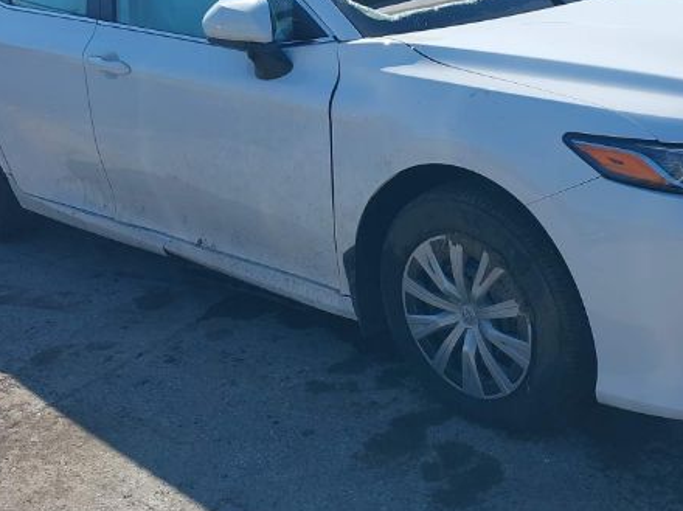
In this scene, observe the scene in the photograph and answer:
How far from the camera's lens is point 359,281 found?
376 cm

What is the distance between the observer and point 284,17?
3.84 m

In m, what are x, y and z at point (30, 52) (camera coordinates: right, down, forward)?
(-1.33, -0.87, 4.92)

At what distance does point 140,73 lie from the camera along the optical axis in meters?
4.31

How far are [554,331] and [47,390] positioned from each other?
1.96 m

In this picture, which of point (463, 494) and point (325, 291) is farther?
point (325, 291)

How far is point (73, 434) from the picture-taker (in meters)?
3.87

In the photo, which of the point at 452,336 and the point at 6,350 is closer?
the point at 452,336

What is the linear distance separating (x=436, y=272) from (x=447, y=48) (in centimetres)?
70

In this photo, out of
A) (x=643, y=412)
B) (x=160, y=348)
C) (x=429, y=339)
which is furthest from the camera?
(x=160, y=348)

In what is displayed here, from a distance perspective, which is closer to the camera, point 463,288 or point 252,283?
point 463,288

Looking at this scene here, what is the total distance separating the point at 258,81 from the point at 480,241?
1044 mm

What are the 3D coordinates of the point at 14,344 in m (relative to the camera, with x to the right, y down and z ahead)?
(-1.28, 0.34, 4.64)

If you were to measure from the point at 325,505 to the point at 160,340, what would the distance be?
144 cm

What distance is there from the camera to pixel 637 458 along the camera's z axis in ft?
10.9

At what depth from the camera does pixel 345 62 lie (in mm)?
3619

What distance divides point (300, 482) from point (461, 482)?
48 cm

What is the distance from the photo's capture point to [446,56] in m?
3.42

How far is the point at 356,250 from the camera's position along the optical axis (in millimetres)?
3703

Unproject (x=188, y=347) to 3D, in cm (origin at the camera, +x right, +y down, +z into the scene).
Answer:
(-58, 35, 442)

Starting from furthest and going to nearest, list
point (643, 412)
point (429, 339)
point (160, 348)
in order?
point (160, 348), point (429, 339), point (643, 412)

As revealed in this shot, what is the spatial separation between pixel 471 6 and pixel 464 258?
39.8 inches

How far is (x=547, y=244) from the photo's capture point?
3146 millimetres
